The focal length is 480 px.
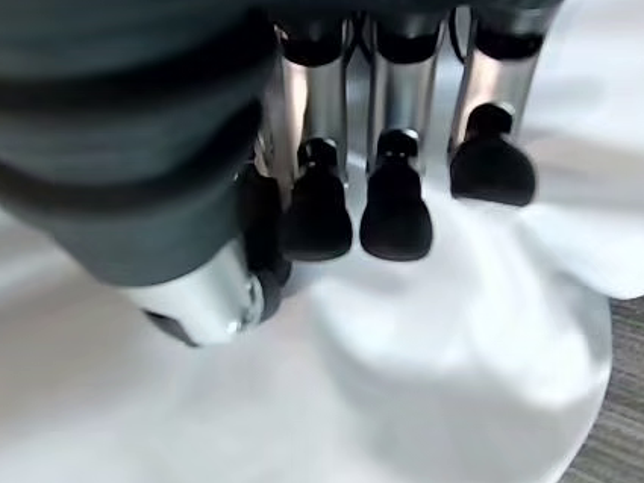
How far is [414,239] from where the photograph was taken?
13.1cm

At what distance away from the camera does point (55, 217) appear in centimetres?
7.9

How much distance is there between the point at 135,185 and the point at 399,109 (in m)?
0.094

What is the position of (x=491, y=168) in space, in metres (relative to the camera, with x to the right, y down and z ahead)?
(0.043, -0.018, 0.119)

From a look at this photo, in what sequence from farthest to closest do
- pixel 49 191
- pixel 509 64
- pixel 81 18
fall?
1. pixel 509 64
2. pixel 49 191
3. pixel 81 18

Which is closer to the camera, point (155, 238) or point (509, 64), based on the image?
point (155, 238)

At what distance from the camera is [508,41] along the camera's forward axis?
10.8 centimetres

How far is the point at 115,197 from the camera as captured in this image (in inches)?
3.08

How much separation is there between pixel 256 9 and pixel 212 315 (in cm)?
8.7

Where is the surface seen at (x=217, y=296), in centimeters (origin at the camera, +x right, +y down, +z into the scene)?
(-2.9, 1.5, 13.3)

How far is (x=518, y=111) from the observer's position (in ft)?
0.409

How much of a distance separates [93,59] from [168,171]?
22 millimetres

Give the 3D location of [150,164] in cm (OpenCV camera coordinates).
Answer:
(-2.7, -1.2, 7.5)

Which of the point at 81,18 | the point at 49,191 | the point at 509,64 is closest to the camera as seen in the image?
the point at 81,18

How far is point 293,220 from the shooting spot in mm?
137

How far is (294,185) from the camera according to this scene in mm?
145

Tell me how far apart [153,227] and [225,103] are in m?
0.028

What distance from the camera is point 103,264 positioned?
3.72 inches

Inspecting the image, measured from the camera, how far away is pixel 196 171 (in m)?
0.080

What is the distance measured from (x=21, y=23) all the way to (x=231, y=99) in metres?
0.028

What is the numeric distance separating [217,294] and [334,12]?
7.7cm

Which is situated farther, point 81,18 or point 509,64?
point 509,64
